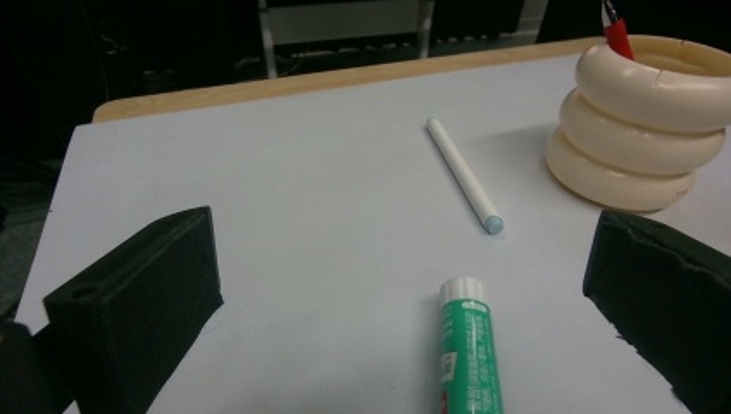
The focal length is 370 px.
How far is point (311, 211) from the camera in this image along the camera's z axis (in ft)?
0.86

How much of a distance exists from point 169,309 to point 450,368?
12.8 centimetres

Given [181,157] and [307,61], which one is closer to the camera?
[181,157]

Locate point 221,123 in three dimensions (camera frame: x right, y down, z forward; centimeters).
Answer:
(-13.5, -7.9, 35.3)

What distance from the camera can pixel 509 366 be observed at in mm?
182

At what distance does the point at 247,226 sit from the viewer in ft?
0.82

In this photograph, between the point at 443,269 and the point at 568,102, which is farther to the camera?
the point at 568,102

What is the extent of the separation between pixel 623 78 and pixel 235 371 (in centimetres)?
27.5

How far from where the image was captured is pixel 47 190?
124.6 cm

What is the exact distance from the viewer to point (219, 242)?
0.24 m

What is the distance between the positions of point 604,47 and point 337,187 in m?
0.21

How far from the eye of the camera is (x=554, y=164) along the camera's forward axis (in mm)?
291

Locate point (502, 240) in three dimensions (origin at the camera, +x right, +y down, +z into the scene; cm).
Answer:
(9.2, 2.2, 24.7)

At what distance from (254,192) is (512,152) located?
222 mm

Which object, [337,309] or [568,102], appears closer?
[337,309]

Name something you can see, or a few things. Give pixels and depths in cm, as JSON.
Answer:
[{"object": "white cap", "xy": [462, 290], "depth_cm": 18.6}]

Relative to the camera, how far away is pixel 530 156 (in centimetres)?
32.5

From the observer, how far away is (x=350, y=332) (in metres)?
0.19
